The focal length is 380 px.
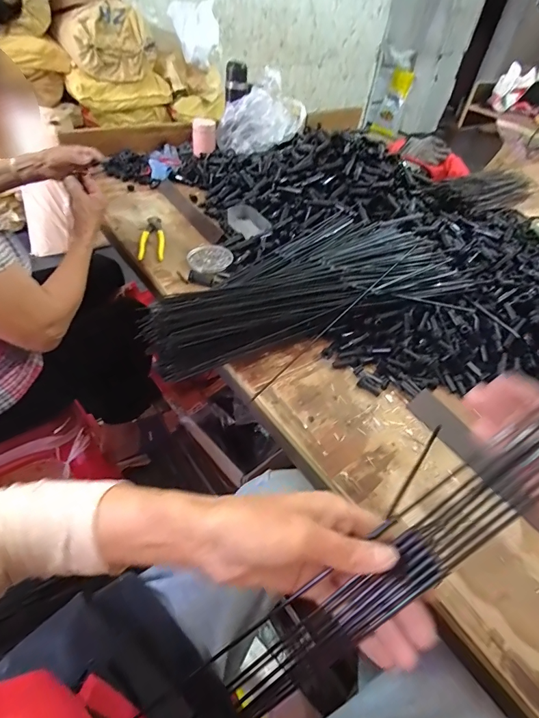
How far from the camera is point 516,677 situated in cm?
35.4

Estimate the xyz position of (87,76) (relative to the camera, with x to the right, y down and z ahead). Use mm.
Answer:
(-805, -1254, 1694)

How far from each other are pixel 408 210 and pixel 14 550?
914mm

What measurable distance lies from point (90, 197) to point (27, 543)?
0.678 metres

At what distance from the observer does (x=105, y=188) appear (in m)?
0.965

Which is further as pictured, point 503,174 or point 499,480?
point 503,174

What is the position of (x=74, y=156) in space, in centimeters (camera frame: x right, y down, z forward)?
(-41.1, -42.6, 80.4)

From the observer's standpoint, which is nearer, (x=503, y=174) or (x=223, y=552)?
(x=223, y=552)

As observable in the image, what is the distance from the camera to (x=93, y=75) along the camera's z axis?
169.5 centimetres

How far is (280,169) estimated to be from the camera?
934 millimetres

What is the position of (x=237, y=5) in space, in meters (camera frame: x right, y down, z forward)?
(-0.186, -2.023, 2.188)

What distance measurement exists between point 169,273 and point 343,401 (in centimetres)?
42.6

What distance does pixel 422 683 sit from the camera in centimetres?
40.2

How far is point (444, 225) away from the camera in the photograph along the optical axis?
0.871 m

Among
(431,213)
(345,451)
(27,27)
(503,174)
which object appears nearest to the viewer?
(345,451)

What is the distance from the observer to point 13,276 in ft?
1.838

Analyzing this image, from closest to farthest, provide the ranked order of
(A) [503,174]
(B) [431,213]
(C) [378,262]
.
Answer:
(C) [378,262]
(B) [431,213]
(A) [503,174]

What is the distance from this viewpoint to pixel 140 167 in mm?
1026

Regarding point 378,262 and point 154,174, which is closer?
point 378,262

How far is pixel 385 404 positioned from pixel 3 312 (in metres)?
0.590

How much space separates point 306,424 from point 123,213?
67.6cm

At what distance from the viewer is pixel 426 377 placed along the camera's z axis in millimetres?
600

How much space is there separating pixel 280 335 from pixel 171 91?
1880 mm
